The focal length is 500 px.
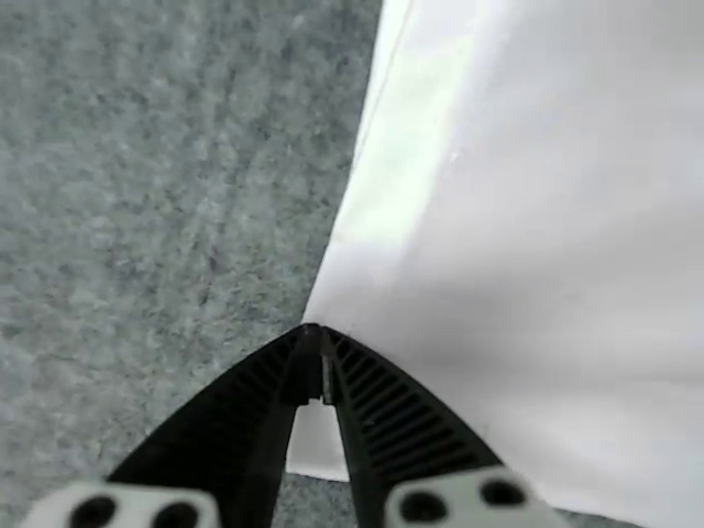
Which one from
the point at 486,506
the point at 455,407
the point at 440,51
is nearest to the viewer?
the point at 486,506

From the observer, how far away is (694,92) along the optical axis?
102 mm

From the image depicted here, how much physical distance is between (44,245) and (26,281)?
0.01 metres

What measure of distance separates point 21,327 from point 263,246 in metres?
0.07

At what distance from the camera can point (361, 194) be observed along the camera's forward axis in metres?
0.11

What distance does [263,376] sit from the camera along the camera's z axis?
0.11 m

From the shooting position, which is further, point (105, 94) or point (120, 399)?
point (120, 399)

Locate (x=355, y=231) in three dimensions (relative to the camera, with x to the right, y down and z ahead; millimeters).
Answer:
(4, -6, 113)

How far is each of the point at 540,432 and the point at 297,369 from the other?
66 mm

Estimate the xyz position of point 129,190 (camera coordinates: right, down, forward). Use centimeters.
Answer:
(-4.7, -1.5, 11.2)

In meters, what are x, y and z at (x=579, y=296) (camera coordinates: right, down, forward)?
(0.056, 0.009, 0.116)

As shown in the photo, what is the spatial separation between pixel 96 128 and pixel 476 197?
8.3 centimetres

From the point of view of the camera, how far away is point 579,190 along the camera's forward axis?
10.9cm

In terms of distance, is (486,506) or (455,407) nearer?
(486,506)

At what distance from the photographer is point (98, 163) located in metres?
0.11

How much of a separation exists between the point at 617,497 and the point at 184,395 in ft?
0.39

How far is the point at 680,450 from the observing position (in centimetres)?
13.0

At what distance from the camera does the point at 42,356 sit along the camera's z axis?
5.00 inches

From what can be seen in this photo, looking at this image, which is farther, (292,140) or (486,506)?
(292,140)

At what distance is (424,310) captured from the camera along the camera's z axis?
0.12 metres

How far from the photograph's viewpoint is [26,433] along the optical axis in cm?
13.5

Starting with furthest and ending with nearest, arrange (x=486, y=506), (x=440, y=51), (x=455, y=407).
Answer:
(x=455, y=407) > (x=440, y=51) > (x=486, y=506)

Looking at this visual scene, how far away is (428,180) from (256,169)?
3.8cm
